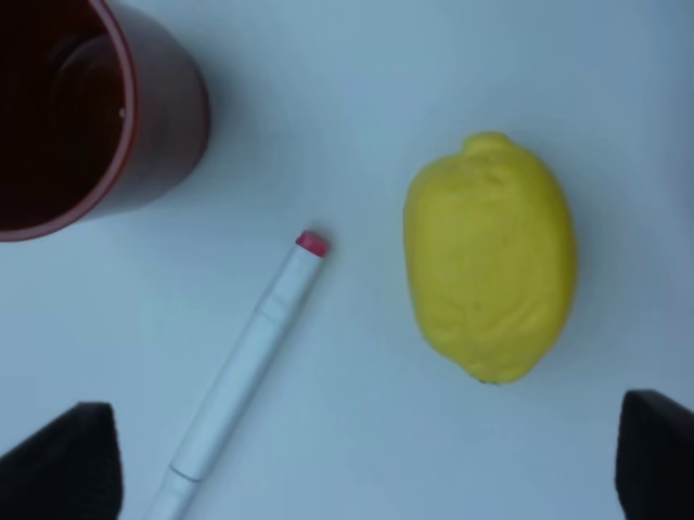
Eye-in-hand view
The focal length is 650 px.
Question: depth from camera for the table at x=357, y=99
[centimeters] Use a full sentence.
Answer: The camera is separated from the table at x=357, y=99 by 26.1 cm.

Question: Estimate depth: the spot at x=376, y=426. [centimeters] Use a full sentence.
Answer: The spot at x=376, y=426 lies at roughly 28.9 cm from the camera.

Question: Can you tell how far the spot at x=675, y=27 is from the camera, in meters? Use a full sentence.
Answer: Relative to the camera, the spot at x=675, y=27 sits at a depth of 0.247 m.

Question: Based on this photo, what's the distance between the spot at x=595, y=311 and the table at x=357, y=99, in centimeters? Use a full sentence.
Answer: The distance separating the spot at x=595, y=311 and the table at x=357, y=99 is roughly 13.1 cm.

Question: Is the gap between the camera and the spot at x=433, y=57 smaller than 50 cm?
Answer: Yes

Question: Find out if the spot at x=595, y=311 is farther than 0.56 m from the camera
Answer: No

